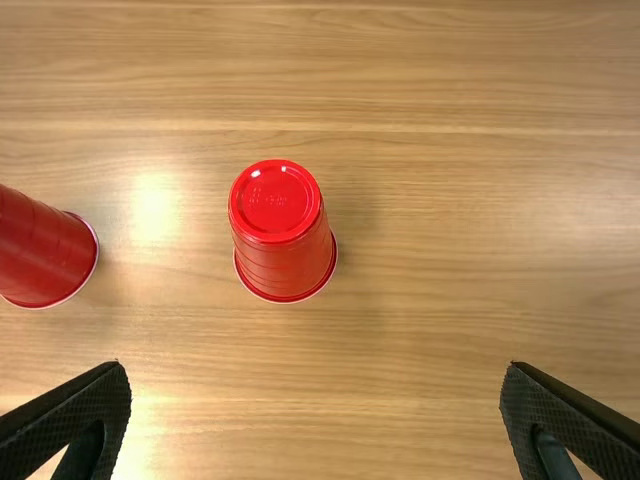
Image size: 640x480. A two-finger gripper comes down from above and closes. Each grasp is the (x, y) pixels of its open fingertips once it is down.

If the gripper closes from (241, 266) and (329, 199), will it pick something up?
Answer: Yes

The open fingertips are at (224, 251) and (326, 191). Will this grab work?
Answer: Yes

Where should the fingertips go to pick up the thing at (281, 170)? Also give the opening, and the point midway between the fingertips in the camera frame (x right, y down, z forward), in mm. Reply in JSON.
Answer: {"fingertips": [[221, 241], [338, 218]], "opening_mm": 86, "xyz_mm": [-24, -8, 284]}

